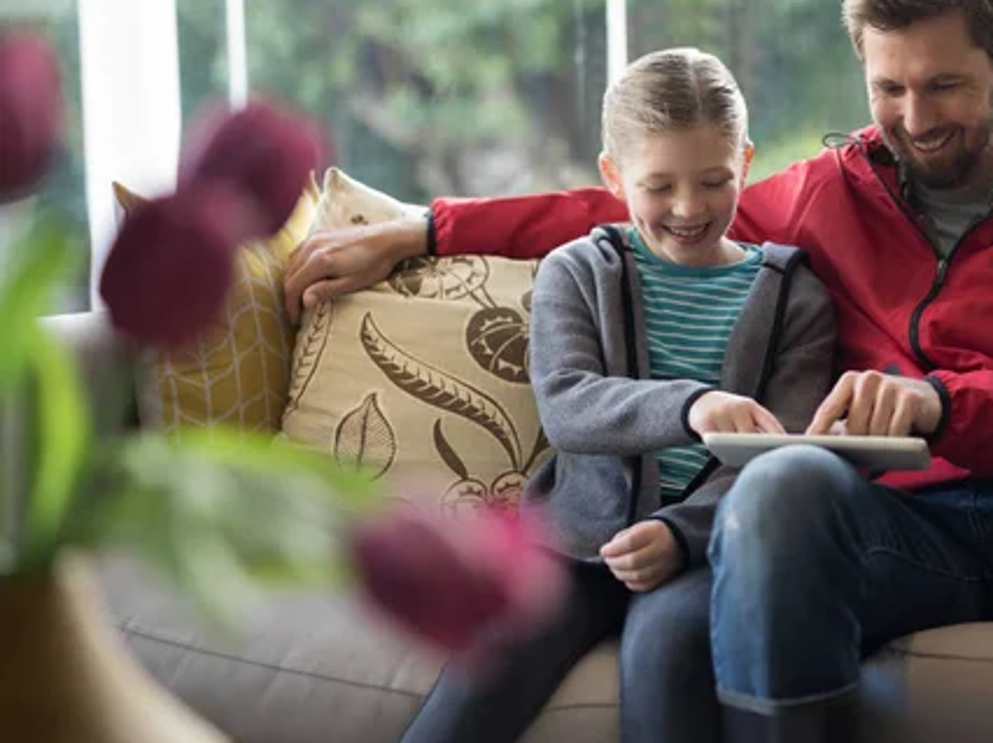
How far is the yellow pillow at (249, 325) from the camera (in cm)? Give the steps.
Edges: (313, 181), (273, 434)
Physical span ≈ 33.8 cm
Apparent span = sqrt((313 - 273)^2 + (434 - 181)^2) = 256 px
Focal length ≈ 1740 px
Distance = focal length * physical span / apparent span = 1740 * 33.8 / 256 = 229.7 cm
